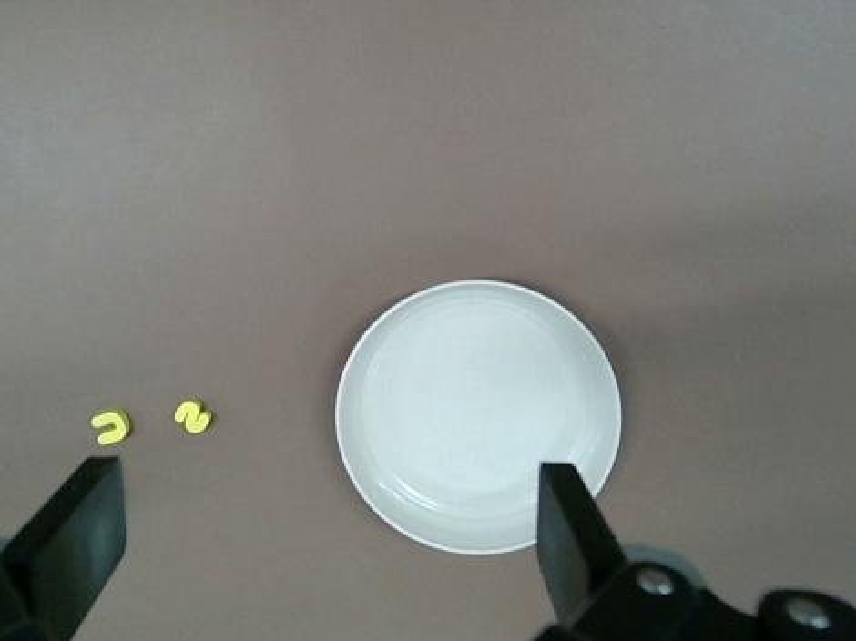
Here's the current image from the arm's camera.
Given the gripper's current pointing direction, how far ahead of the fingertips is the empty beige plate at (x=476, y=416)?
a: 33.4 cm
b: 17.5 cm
a

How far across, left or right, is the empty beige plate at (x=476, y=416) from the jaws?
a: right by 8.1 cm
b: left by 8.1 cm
a

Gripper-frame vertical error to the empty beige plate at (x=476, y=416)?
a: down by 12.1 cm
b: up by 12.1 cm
a

